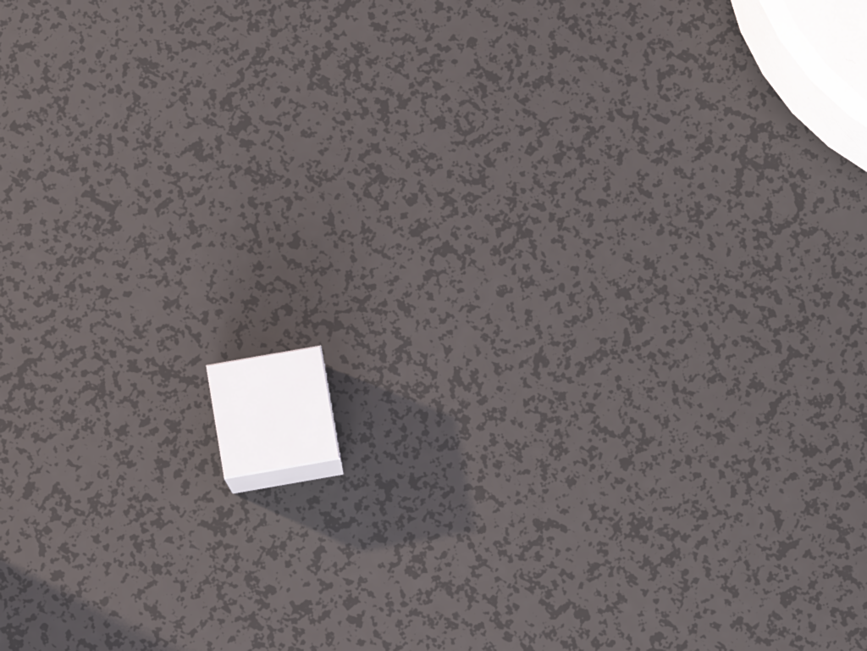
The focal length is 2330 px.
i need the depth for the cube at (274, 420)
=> 540 millimetres
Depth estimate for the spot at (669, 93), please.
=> 585 millimetres
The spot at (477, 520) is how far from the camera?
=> 563 millimetres
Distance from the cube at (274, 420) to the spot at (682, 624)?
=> 110 millimetres
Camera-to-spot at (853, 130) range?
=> 558 millimetres
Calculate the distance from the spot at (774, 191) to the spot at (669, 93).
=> 36 millimetres
